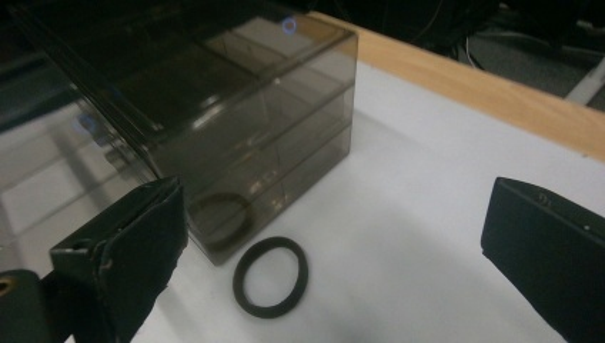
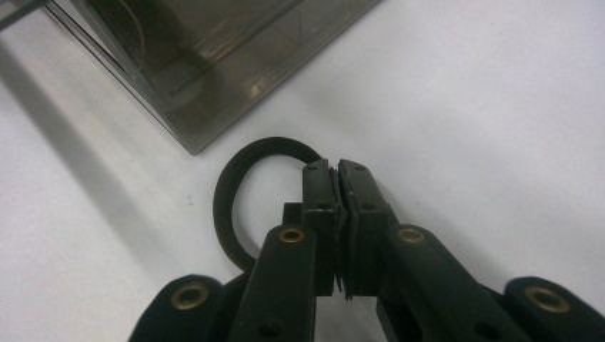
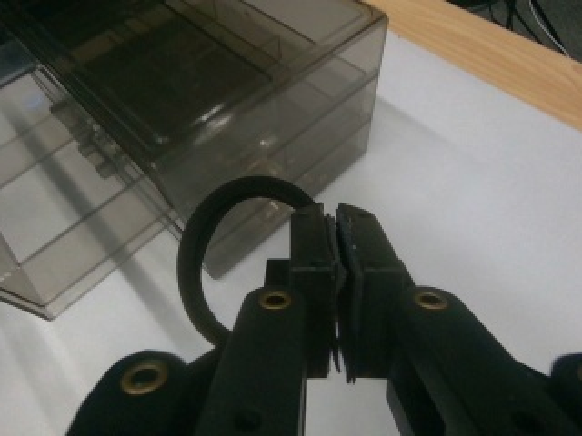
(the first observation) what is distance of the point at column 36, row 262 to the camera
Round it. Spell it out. eight inches
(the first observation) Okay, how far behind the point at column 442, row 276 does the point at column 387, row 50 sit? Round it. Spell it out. eight inches
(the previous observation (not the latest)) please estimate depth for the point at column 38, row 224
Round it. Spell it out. four inches
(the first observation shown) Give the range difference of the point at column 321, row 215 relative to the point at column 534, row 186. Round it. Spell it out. five inches
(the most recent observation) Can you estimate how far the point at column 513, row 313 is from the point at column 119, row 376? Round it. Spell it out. eight inches
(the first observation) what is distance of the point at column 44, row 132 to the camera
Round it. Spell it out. twelve inches
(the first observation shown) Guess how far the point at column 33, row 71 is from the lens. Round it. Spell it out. ten inches
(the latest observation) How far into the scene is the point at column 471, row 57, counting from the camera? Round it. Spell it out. fourteen inches
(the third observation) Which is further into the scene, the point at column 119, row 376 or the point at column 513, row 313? the point at column 513, row 313
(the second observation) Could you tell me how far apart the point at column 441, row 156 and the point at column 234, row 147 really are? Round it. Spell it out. three inches
